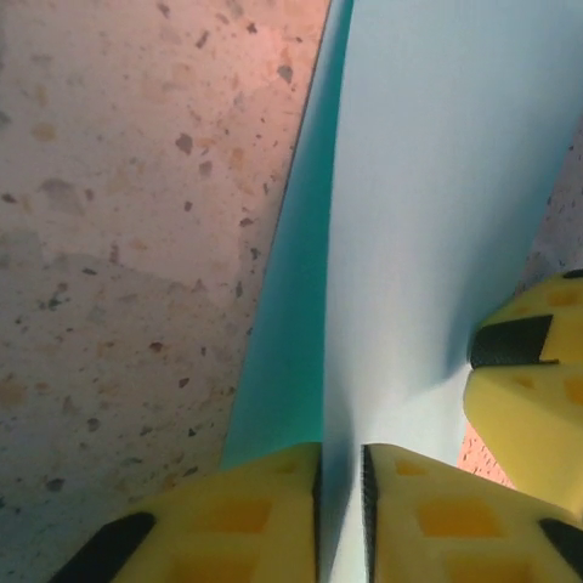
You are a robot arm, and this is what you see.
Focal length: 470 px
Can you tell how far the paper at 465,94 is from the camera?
Approx. 10.5 cm
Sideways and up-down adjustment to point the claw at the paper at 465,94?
2.6 cm right, 6.4 cm up
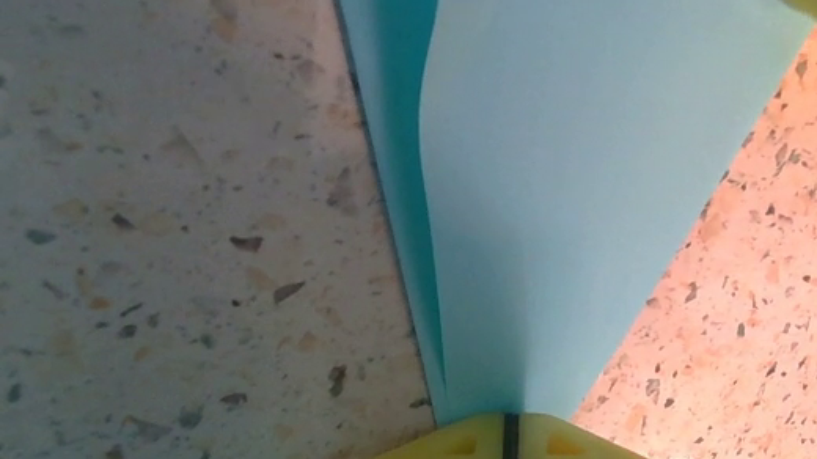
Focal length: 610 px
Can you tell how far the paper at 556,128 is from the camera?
Approx. 8.1 cm
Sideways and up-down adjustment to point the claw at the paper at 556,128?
0.6 cm right, 4.7 cm up
